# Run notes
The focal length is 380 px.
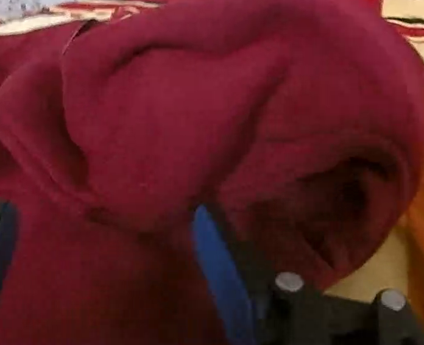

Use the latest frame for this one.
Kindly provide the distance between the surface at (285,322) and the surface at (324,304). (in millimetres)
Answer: 10
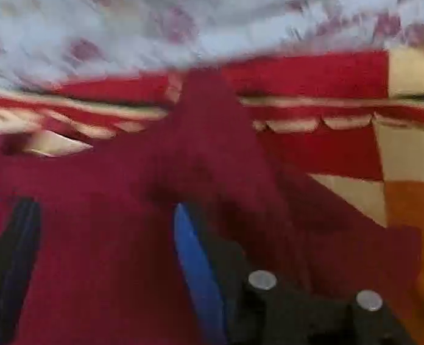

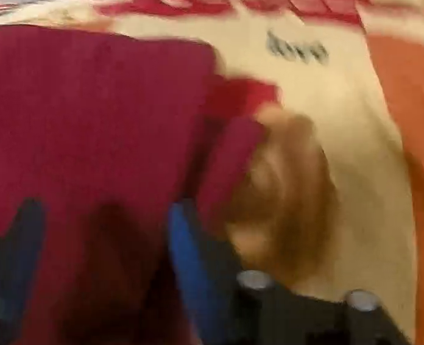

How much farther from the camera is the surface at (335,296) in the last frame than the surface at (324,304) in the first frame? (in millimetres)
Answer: 102
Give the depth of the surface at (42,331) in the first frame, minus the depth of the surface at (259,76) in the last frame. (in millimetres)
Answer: -121
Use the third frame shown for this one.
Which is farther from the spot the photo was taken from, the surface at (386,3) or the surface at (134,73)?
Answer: surface at (386,3)
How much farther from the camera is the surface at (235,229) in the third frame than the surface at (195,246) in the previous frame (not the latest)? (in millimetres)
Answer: 93
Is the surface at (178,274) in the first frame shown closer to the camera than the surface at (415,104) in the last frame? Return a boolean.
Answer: true
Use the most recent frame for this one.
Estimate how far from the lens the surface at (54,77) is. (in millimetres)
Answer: 201
